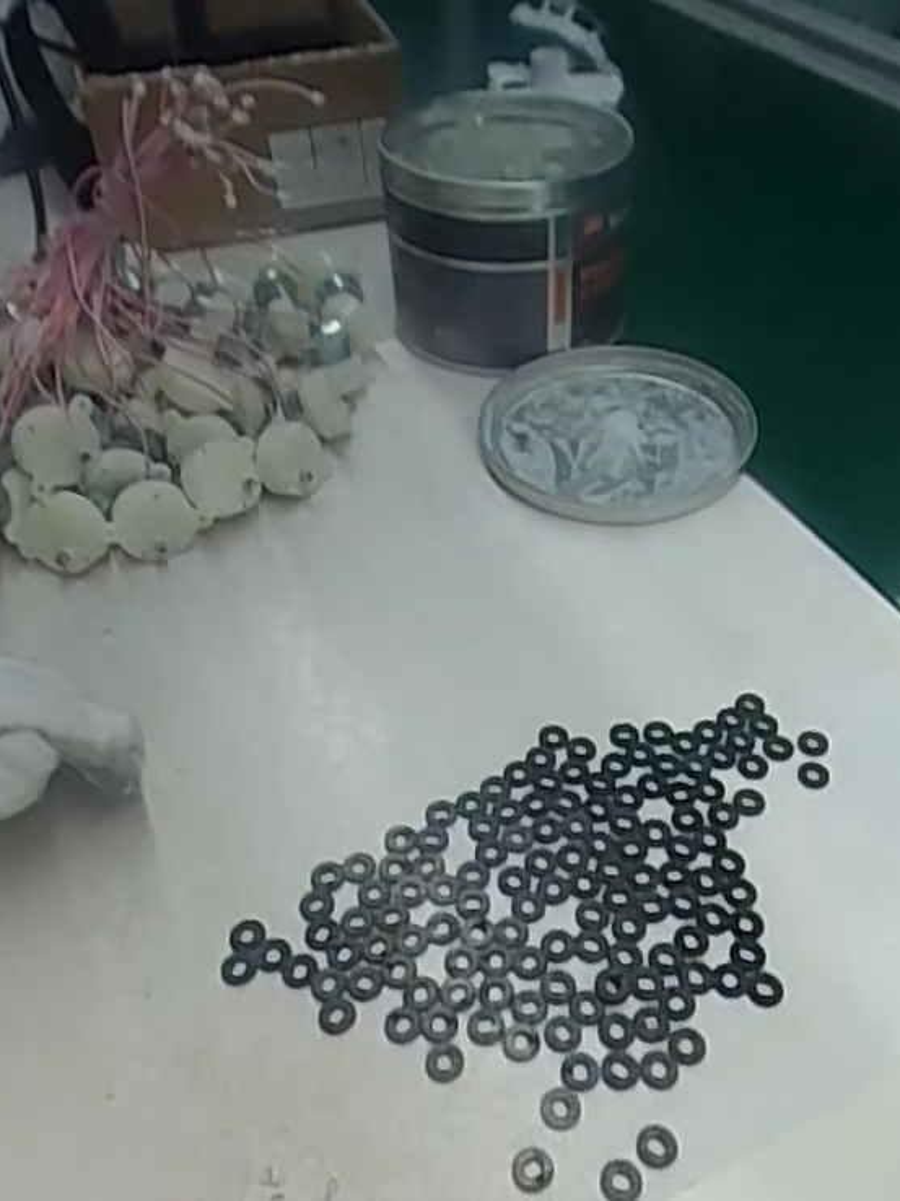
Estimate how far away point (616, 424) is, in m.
0.498
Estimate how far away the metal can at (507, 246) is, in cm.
56.7
